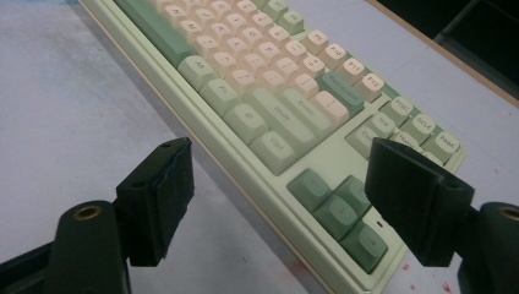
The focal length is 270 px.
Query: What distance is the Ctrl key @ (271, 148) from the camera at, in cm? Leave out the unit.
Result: 14.4
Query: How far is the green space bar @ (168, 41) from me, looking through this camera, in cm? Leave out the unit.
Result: 17.2
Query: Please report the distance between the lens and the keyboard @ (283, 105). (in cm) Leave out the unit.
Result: 16.5
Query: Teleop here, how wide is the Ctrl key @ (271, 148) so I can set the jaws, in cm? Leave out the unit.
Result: 2.2
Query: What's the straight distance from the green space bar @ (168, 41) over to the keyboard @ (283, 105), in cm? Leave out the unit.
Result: 8.6
